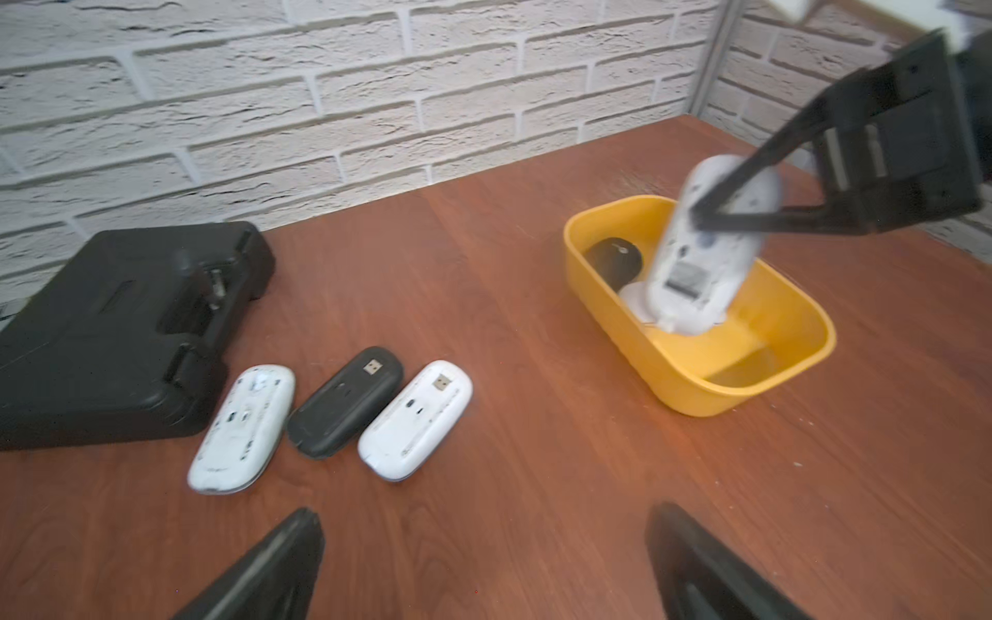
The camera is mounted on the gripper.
Want to know: the clean white mouse at (416, 421) or the scuffed white mouse at (244, 429), nearer the gripper tips?
The clean white mouse.
Between the black hard case at (107, 332) and the flat black mouse at (346, 402), which lies closer to the gripper fingers?
The flat black mouse.
